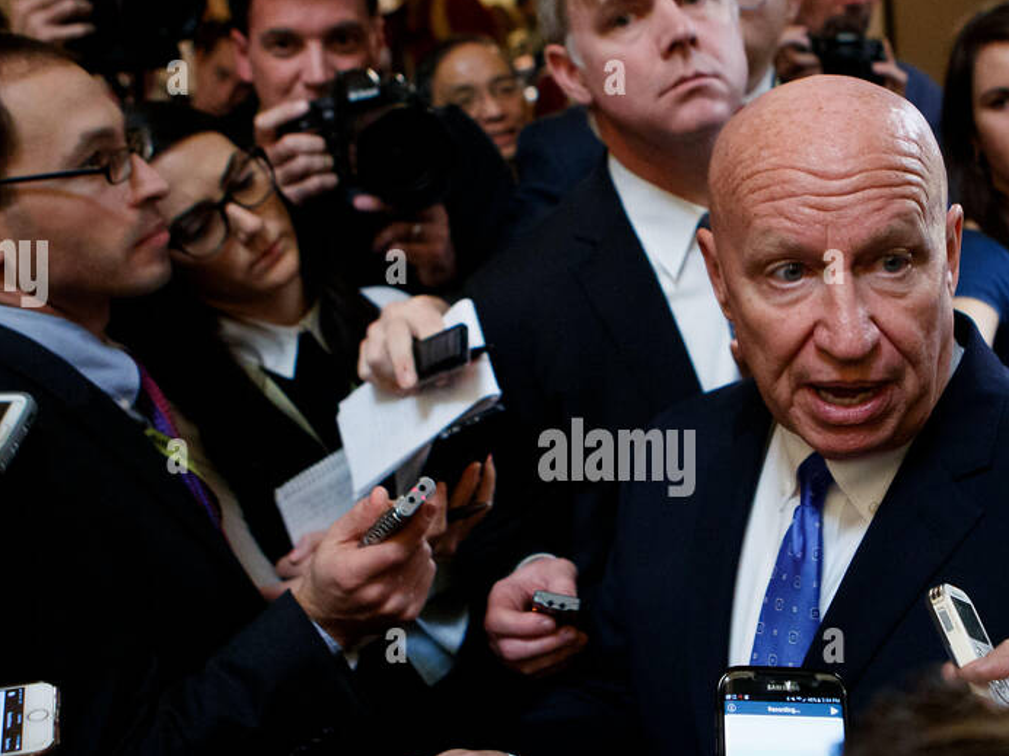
**How long would a straight line from the smartphone with screen on at (773,747) to the white paper at (413,414) be?**
About 0.62 m.

**Need depth of the reporter holding smartphone at (91,574) from the camera.**
About 1.26 m.

**Say the depth of the white paper at (413,414).**
About 1.43 m.

**How far from the camera would you say the smartphone with screen on at (773,747) is?**
About 0.94 m.

